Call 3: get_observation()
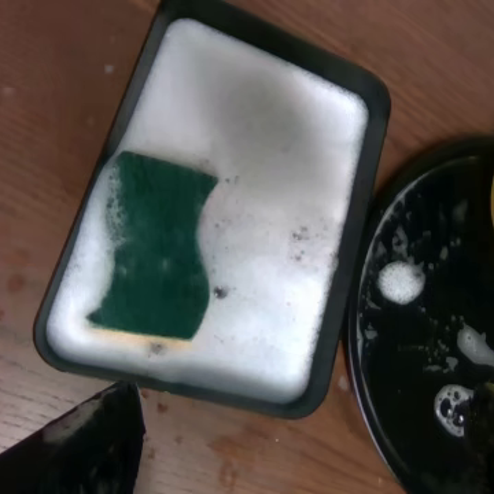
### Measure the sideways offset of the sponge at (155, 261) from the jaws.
Left by 10 centimeters.

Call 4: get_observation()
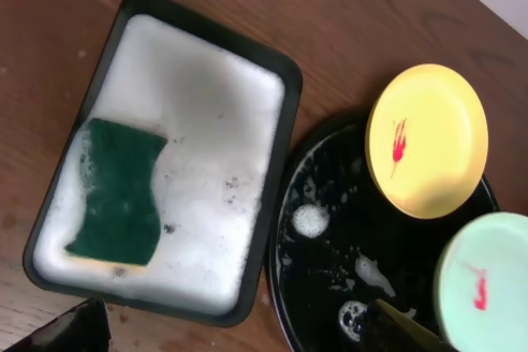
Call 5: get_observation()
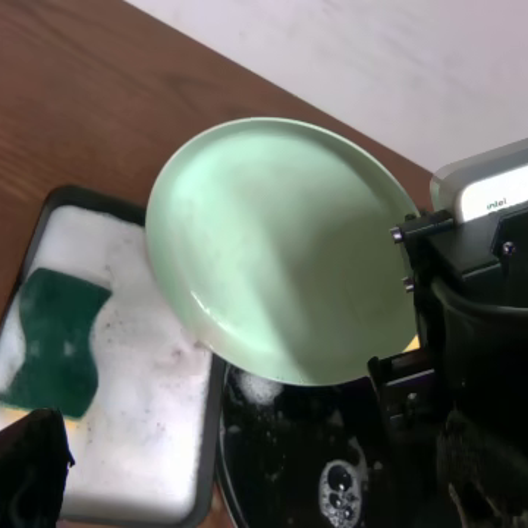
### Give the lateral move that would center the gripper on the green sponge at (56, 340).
Left by 16 centimeters.

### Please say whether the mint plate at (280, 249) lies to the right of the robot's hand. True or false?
True.

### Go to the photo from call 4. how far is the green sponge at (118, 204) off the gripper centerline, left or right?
Left by 10 centimeters.

